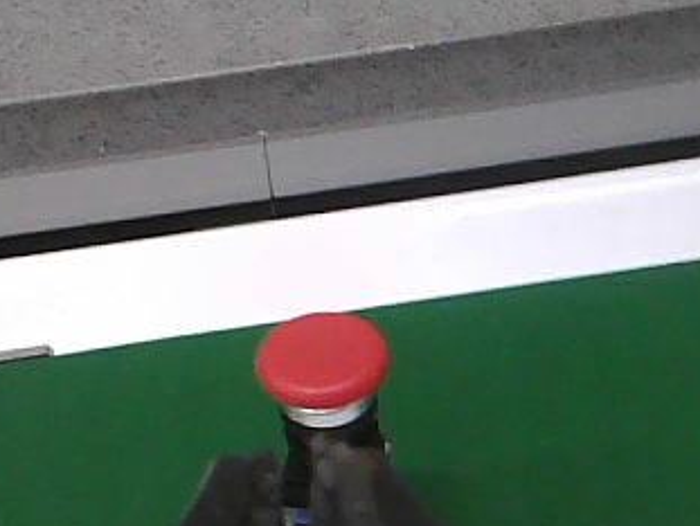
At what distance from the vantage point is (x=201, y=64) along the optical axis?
563mm

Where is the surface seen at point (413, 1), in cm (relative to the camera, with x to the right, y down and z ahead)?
(3.4, -14.1, 59.6)

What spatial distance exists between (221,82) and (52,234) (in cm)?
13.7

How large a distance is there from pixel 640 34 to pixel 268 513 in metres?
0.515

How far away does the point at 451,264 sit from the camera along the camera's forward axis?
0.570 metres

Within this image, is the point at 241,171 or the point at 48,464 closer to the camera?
the point at 48,464

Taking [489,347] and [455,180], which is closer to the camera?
[489,347]

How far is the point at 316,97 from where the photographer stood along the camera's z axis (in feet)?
1.876

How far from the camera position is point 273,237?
60.2 cm

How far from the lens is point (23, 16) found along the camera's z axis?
625mm

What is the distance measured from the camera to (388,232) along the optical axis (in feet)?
1.958

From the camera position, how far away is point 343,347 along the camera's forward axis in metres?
0.331

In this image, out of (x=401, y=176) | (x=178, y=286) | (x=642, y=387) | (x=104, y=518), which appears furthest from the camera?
(x=401, y=176)

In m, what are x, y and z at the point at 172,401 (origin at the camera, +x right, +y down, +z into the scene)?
(-0.067, 0.052, 0.409)

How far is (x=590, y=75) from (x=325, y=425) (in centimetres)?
32.3

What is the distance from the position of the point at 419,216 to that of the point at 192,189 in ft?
0.412

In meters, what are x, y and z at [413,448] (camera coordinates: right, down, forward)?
(0.022, 0.064, 0.382)

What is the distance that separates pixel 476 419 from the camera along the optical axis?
1.282 ft

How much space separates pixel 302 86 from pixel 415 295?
122 millimetres

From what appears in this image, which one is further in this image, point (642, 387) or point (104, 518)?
point (642, 387)

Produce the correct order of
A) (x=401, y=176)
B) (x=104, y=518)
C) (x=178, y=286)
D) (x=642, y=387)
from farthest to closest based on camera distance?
(x=401, y=176) → (x=178, y=286) → (x=642, y=387) → (x=104, y=518)

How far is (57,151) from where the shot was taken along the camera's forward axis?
1.876ft

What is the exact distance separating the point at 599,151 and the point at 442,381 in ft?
0.862
